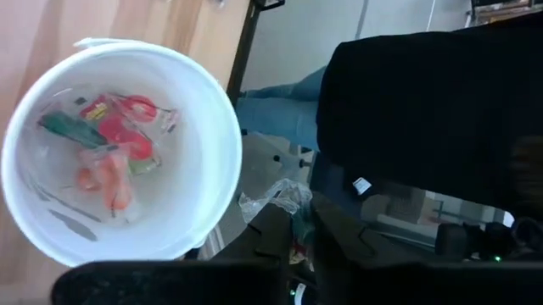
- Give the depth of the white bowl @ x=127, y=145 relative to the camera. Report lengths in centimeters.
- 21.9cm
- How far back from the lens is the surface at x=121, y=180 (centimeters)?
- 21.8cm
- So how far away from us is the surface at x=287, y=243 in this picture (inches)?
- 2.7in
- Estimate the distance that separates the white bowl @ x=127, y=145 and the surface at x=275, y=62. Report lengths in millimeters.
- 1460mm
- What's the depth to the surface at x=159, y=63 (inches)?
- 7.2in
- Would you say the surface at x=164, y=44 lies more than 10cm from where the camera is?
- Yes
